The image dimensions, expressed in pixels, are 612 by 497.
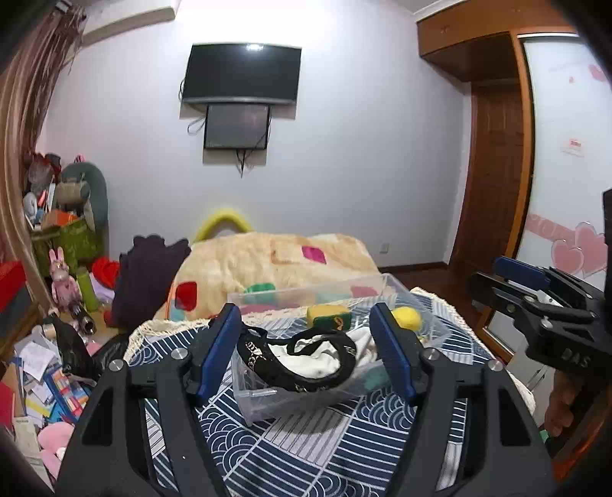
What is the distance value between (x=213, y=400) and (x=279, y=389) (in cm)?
11.2

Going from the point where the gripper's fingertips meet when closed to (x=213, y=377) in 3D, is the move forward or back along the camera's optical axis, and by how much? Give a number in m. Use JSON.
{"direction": "back", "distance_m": 0.056}

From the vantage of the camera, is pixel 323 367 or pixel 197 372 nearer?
pixel 197 372

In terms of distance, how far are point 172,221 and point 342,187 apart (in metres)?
1.210

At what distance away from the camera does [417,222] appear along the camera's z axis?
1.947 metres

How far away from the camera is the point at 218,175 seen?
137.9 cm

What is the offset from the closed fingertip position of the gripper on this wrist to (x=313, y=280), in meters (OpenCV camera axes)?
(0.021, 0.061, 0.549)

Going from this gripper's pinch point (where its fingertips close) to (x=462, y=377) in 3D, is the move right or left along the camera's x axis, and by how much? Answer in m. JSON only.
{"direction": "right", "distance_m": 0.058}

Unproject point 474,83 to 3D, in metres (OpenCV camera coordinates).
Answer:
(1.692, -1.653, 1.465)

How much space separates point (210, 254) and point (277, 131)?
1.002m

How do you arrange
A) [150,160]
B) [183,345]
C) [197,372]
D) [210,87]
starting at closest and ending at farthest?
[197,372] < [183,345] < [210,87] < [150,160]

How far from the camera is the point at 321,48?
120.2 centimetres

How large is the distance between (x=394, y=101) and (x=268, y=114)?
3.286 ft

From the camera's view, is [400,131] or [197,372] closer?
[197,372]

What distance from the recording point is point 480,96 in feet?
4.746

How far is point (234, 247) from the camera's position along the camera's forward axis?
780 millimetres

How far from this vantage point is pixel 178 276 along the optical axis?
63.8 centimetres

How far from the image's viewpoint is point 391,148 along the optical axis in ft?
5.317

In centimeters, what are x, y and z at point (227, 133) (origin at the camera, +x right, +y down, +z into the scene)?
(-47.3, -68.4, 123.1)

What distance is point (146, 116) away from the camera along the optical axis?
3.525ft

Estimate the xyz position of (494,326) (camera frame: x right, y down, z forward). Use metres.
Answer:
(1.183, 0.496, 1.065)

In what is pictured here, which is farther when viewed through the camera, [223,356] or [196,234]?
[196,234]

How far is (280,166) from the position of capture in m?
1.468

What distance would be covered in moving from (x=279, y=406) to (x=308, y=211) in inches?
59.12

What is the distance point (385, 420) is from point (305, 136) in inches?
60.80

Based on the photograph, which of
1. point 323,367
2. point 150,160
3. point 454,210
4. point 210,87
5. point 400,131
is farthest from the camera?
point 454,210

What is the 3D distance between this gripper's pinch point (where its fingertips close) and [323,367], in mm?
88
